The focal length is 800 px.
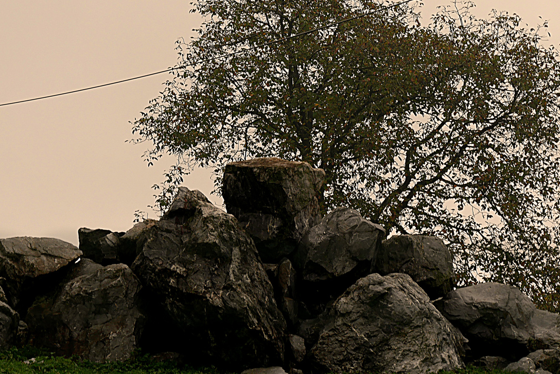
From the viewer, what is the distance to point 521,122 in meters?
31.2

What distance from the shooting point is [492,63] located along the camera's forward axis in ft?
104

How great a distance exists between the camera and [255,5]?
110 ft

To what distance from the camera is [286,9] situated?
109 feet

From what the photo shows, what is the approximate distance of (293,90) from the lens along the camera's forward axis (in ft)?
103

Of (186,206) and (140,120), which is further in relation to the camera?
(140,120)

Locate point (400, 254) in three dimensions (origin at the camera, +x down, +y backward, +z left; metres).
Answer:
(1.95, -23.33, -3.47)

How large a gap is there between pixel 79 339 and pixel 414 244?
981 cm

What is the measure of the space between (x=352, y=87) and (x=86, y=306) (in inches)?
578

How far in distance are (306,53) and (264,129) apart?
341cm

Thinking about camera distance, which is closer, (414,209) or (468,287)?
(468,287)

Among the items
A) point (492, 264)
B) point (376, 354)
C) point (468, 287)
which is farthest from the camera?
point (492, 264)

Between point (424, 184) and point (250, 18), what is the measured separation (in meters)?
9.96

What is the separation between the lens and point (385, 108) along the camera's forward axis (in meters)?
31.3

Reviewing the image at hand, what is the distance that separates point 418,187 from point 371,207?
2.43m

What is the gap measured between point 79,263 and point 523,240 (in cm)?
1717

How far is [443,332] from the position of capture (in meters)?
20.7

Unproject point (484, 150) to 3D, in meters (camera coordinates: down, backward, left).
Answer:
(-1.46, -31.72, -8.03)

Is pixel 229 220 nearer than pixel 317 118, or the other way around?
pixel 229 220

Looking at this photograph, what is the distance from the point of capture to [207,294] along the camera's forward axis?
1981 cm

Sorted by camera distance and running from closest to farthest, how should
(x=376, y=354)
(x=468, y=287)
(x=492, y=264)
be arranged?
(x=376, y=354) < (x=468, y=287) < (x=492, y=264)

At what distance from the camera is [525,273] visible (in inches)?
1199

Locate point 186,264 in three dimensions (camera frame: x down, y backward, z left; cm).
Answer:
(196, -2029, 238)
